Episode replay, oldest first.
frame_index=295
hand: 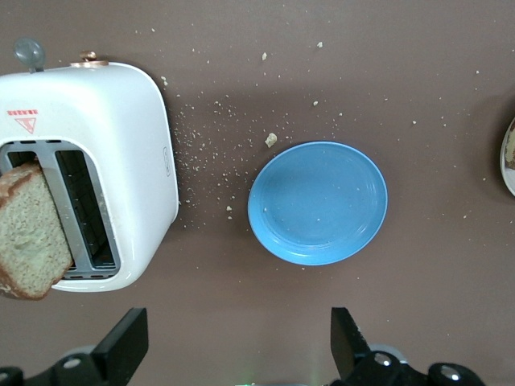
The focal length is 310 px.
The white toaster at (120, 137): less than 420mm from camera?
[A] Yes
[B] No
A
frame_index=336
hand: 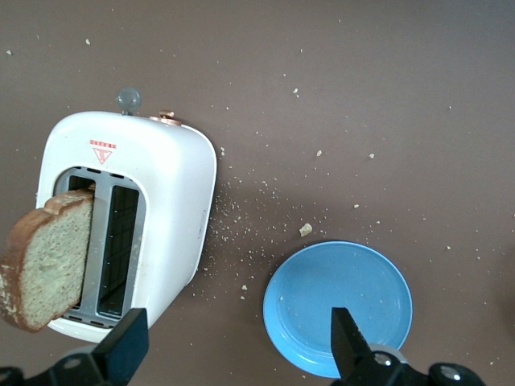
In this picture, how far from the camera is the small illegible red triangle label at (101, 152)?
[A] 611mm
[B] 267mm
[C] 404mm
B
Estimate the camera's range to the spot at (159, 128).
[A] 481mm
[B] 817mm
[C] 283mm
C
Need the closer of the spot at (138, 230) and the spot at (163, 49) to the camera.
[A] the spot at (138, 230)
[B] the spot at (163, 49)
A
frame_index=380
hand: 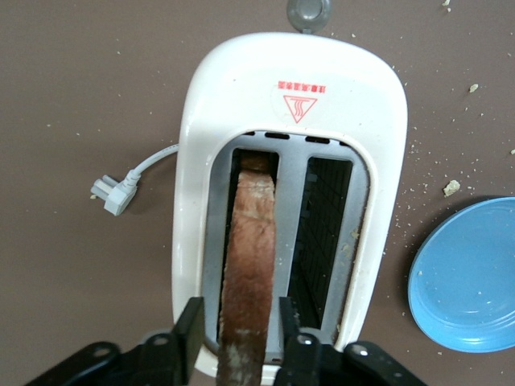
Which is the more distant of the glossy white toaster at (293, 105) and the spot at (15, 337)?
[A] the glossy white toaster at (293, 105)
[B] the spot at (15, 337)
B
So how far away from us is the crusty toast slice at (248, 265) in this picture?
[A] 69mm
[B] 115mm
B
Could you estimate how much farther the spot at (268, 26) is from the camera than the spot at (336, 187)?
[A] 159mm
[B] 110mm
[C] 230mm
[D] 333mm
B
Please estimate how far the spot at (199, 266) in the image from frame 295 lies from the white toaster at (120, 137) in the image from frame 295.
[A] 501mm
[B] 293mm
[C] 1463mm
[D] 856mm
B
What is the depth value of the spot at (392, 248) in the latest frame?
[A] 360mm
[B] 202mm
A
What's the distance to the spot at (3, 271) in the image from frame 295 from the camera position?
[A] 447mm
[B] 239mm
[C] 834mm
B
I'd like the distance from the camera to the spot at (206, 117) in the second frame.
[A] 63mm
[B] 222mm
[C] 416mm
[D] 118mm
C
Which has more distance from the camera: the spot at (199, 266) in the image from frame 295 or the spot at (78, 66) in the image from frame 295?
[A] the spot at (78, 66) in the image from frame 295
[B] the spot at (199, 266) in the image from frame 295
B
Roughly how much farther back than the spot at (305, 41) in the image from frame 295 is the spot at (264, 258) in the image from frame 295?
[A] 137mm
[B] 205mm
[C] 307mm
A
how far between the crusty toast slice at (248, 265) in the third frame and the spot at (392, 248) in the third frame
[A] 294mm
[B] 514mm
A
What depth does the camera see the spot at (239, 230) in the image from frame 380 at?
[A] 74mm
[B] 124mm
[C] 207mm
B
